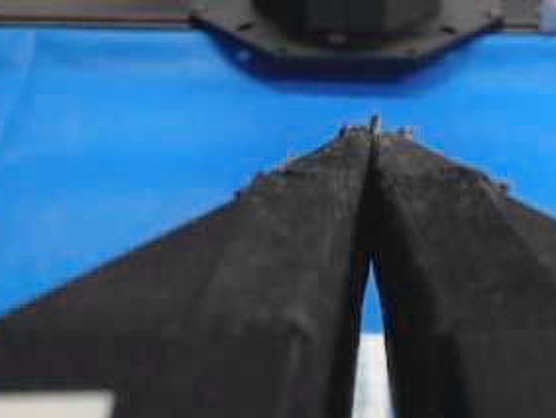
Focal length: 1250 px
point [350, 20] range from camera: 81 cm
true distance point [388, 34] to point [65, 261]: 29 cm
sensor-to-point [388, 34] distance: 82 cm
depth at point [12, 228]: 66 cm
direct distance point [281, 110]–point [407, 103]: 8 cm
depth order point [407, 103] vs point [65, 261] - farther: point [407, 103]
